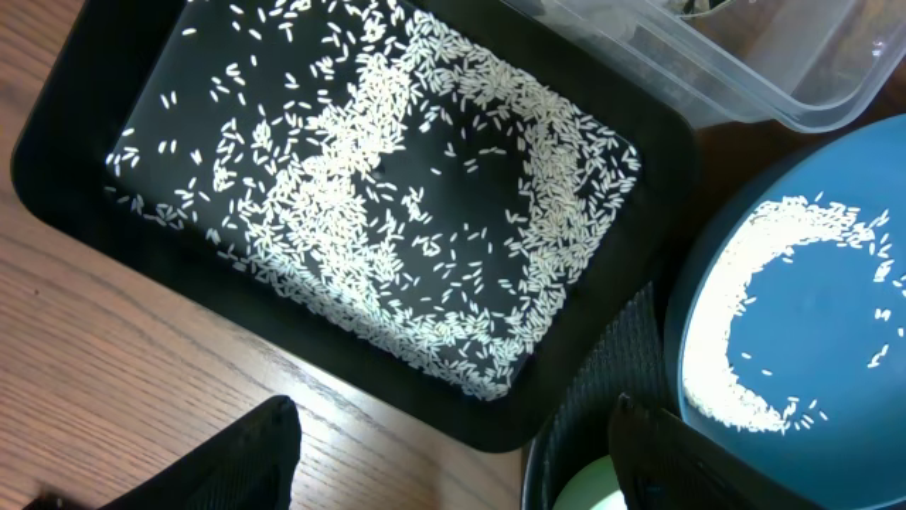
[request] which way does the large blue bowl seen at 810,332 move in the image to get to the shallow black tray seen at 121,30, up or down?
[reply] up
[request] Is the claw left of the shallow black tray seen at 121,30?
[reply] no
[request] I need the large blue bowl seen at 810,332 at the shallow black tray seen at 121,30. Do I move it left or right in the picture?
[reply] left
